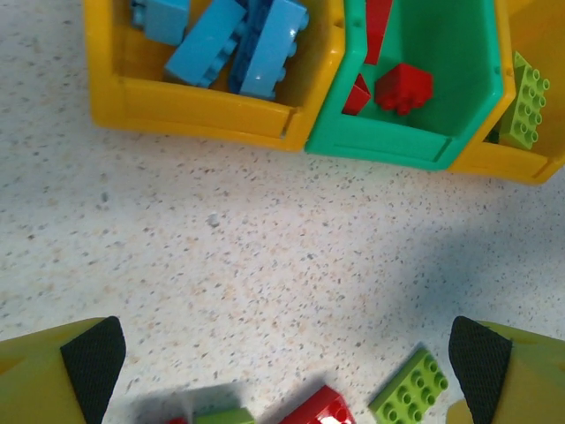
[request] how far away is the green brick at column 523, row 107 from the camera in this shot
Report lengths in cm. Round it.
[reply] ~28 centimeters
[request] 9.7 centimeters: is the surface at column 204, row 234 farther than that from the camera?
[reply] Yes
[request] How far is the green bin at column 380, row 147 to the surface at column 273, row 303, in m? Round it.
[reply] ~0.13 meters
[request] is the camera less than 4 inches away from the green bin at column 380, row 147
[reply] No
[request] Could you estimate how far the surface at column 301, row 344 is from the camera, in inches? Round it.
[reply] ~9 inches
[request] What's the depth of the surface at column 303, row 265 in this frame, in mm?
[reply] ~240 millimeters
